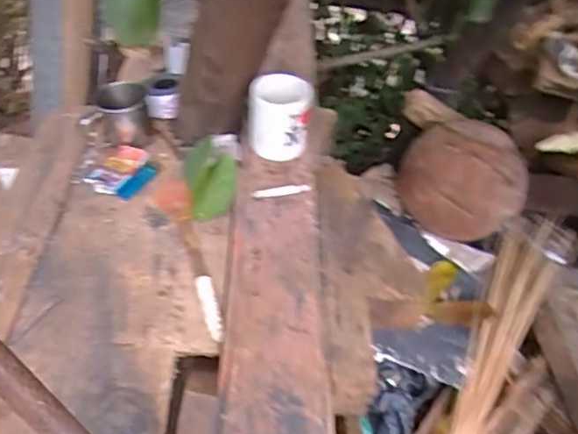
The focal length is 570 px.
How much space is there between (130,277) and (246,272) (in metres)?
0.15

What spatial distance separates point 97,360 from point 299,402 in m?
0.23

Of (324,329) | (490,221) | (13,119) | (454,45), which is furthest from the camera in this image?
(13,119)

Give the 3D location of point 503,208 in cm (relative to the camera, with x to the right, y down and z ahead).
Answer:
(37.8, -1.6, 101.4)

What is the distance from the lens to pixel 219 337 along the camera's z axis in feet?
2.14

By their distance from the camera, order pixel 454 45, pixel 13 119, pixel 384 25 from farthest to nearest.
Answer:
pixel 13 119
pixel 384 25
pixel 454 45

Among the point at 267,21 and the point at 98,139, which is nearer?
the point at 267,21

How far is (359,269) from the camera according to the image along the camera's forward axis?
686 millimetres

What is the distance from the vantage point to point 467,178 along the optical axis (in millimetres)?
976

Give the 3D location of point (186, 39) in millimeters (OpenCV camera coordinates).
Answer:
(-174, -300, 956)

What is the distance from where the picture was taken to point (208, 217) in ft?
2.59

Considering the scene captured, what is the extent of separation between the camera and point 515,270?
1.04 metres

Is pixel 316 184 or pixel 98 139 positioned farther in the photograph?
pixel 98 139

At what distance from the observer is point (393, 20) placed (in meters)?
1.50

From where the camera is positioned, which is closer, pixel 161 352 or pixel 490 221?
pixel 161 352

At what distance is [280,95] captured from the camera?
2.630ft

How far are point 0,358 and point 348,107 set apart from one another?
1158 mm

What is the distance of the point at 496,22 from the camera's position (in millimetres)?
1052

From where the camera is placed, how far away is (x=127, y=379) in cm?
62.8

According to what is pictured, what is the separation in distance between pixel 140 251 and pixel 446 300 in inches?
22.39

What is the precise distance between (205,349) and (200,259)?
12.5 centimetres

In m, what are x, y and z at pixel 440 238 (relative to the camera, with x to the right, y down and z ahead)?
(0.293, 0.040, 1.115)

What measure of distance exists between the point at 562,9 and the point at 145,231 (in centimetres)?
91.0
